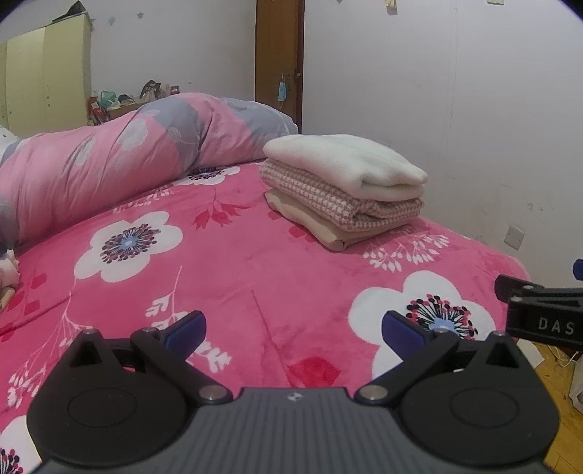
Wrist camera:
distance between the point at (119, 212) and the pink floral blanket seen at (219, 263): 371 millimeters
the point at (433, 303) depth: 343 millimeters
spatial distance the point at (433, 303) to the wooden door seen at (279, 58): 2216 millimeters
